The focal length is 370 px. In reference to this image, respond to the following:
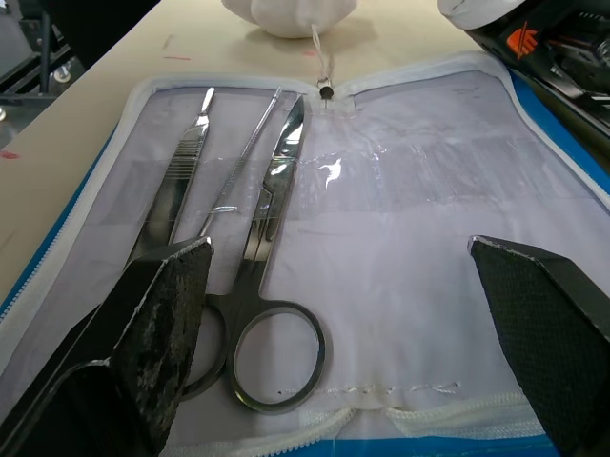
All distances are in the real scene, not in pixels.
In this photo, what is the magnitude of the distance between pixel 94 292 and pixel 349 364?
0.068 meters

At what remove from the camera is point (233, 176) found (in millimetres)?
130

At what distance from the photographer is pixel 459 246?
0.105 meters

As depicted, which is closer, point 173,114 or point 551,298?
point 551,298

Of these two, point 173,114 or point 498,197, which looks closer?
point 498,197

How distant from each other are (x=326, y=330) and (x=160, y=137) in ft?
0.335

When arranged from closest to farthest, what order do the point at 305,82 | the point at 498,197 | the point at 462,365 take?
the point at 462,365
the point at 498,197
the point at 305,82

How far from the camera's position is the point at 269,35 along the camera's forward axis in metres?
0.245

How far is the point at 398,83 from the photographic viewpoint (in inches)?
6.64

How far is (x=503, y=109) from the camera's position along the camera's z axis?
0.150 m

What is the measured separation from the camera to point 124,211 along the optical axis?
0.118m

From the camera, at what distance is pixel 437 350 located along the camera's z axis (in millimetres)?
87

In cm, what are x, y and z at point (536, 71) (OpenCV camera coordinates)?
(9.6, -6.3, 15.2)

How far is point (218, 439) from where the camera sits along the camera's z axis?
76 mm

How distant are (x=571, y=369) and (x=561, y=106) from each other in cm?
12.2

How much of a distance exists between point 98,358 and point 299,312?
0.164 feet

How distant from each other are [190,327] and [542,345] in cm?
6.9

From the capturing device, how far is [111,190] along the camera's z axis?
12.4cm

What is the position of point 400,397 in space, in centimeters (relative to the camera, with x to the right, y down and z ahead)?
(2.1, 3.7, 8.0)

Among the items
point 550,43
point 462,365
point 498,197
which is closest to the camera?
point 462,365

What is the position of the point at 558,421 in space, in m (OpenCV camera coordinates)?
(0.044, 0.034, 0.063)

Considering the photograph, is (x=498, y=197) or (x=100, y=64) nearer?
(x=498, y=197)
